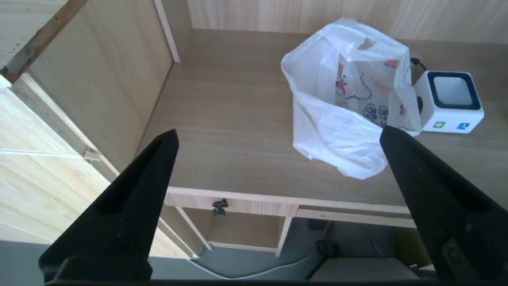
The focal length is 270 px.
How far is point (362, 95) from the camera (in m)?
0.56
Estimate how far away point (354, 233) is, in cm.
107.3
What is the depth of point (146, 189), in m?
0.10
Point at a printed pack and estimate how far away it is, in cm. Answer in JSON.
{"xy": [361, 83], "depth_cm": 57.9}
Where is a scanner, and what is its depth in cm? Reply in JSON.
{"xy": [451, 100], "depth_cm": 48.5}
